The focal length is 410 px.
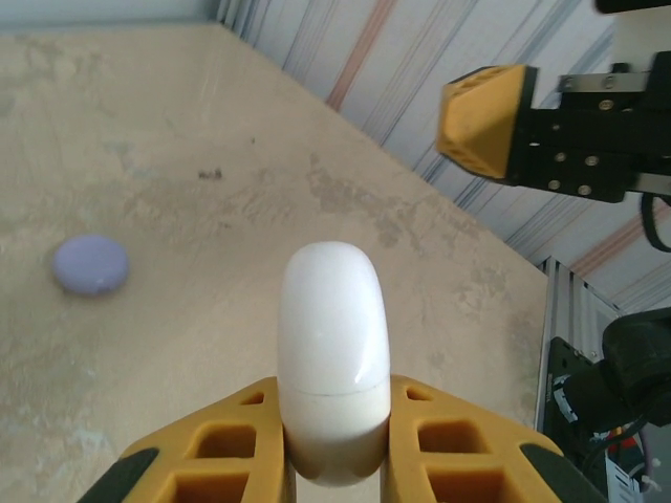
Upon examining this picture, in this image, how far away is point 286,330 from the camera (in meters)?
0.071

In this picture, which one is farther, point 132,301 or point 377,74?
point 377,74

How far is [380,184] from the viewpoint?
1.988 feet

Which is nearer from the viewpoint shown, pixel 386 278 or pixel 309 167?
pixel 386 278

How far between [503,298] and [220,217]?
38.8cm

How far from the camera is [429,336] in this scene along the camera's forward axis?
44.1 cm

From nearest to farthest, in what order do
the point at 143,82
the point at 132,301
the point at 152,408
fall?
the point at 152,408 → the point at 132,301 → the point at 143,82

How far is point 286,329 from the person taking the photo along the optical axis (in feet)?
0.233

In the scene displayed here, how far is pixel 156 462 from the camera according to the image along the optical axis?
59mm

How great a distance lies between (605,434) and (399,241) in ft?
1.025

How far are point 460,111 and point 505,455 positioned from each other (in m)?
0.165

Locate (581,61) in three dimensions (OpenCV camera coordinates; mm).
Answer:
(352, -268, 573)

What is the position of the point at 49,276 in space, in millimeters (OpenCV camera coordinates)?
(-207, 18, 299)

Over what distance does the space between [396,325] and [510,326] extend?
0.185 meters

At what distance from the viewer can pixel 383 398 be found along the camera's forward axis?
70 millimetres

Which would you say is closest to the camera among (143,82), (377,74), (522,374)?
(522,374)

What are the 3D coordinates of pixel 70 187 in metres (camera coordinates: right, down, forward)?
(-0.230, -0.057, 0.358)

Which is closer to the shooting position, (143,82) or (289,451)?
(289,451)

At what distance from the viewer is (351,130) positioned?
67.9cm

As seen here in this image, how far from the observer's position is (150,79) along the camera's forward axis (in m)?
0.517

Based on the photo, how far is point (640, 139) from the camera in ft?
0.622

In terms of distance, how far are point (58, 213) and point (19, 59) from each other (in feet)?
0.735

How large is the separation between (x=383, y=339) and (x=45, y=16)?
726mm
